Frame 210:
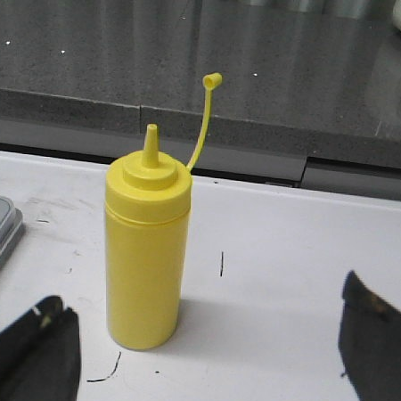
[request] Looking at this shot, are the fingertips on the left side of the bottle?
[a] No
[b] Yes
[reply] [a]
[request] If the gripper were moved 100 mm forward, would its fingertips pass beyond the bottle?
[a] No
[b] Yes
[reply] [a]
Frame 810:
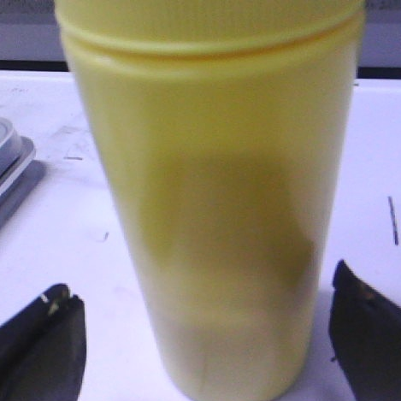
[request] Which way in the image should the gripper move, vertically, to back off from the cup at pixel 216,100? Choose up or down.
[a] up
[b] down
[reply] [b]
